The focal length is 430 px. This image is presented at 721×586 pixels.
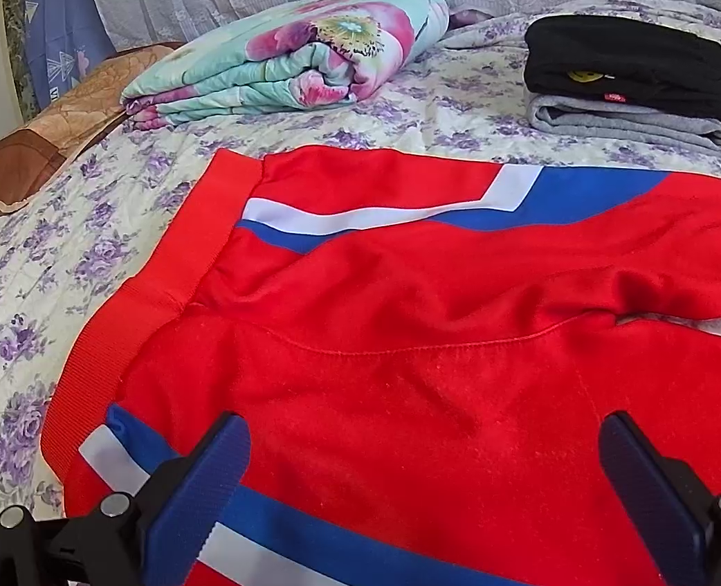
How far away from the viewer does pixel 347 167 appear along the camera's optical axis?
279mm

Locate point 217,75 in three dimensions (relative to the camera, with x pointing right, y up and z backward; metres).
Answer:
(-0.204, 0.292, -0.503)

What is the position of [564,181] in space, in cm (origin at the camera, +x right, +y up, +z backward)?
(14.5, 8.2, -27.5)

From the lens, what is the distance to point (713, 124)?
30.3 centimetres

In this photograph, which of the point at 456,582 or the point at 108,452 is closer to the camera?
the point at 456,582

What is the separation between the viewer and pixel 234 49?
47.7 cm

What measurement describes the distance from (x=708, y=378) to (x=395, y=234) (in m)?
0.180

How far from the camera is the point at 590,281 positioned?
7.00 inches

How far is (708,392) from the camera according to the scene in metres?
0.136

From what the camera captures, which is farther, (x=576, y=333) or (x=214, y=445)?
(x=576, y=333)

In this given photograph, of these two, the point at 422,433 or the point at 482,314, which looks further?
the point at 482,314

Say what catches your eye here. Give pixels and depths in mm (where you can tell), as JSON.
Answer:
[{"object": "brown pillow", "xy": [41, 147]}, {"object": "folded floral quilt", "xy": [289, 51], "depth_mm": 456}]

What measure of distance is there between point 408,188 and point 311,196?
6.6cm

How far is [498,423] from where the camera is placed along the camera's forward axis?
154 millimetres

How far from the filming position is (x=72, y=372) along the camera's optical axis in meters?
0.152

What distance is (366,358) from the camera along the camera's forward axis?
18.6 centimetres

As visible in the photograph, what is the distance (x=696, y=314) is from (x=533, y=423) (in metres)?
0.102

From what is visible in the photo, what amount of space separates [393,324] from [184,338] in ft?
0.308
